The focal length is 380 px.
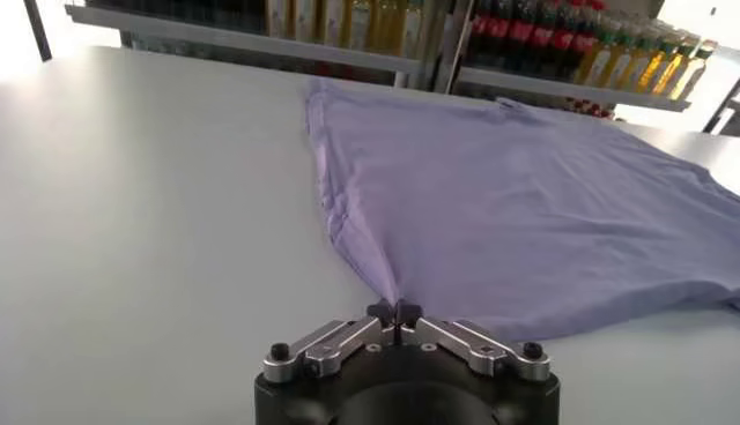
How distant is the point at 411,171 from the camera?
0.39m

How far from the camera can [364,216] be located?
308 millimetres

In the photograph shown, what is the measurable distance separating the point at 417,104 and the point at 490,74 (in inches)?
28.16

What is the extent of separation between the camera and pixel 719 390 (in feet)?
0.76

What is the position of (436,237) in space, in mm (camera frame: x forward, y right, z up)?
(312, 54, -15)

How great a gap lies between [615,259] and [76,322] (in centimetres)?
38.3

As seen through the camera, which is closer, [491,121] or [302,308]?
[302,308]

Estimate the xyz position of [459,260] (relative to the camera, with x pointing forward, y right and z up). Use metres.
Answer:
(0.293, 0.069, -0.032)

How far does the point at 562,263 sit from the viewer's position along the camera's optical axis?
0.31 m

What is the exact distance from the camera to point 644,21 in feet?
4.24

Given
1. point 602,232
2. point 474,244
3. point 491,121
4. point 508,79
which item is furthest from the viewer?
point 508,79

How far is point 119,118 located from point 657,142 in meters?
0.78

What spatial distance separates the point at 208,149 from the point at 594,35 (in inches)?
48.79

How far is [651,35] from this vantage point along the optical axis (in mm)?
1160

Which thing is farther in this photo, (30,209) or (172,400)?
(30,209)

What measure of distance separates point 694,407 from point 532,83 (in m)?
1.13

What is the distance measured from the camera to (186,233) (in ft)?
0.86

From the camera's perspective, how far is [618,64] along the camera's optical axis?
1.19m

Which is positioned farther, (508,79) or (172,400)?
(508,79)

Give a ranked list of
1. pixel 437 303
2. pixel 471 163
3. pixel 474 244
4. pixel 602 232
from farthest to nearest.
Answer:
pixel 471 163 → pixel 602 232 → pixel 474 244 → pixel 437 303

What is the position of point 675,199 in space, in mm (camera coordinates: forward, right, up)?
(450, 364, 23)

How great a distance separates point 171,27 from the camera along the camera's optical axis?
3.139 feet

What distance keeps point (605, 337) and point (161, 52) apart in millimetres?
1345
